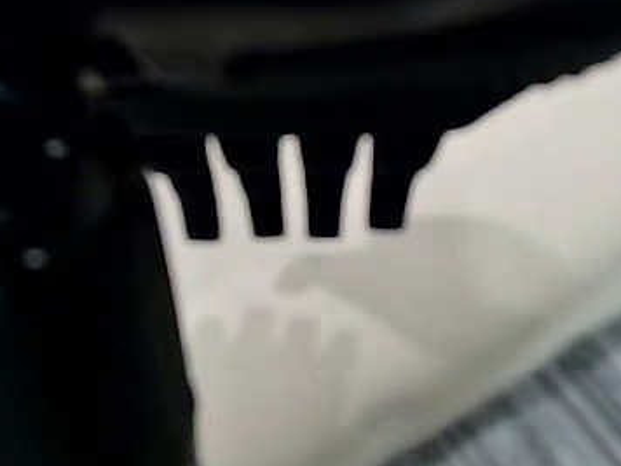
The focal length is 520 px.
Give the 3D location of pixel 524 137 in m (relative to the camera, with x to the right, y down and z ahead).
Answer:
(0.103, -0.046, 0.253)

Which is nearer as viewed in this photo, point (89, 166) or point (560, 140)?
point (89, 166)

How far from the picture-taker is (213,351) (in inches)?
9.92

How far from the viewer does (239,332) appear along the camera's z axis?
25.2 cm

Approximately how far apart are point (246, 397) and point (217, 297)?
0.167 feet

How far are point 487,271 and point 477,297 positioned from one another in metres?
0.016

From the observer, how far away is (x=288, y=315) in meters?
0.252

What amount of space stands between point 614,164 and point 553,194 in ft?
0.121

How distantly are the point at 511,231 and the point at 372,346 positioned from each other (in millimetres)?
94

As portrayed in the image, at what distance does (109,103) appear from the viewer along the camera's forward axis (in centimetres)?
6.7

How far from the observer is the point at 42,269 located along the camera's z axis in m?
0.061

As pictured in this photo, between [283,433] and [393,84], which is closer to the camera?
[393,84]

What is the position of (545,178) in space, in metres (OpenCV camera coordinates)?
(0.119, -0.027, 0.265)

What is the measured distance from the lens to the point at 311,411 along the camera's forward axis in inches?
10.71

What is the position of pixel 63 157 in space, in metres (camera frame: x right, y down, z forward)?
(-0.030, -0.009, 0.064)

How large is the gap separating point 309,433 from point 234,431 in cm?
4.3

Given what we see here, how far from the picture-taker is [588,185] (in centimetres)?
27.4

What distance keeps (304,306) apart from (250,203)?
131 mm

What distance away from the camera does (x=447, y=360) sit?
292mm

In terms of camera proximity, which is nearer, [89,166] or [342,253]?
[89,166]

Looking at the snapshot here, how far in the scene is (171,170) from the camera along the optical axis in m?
0.120
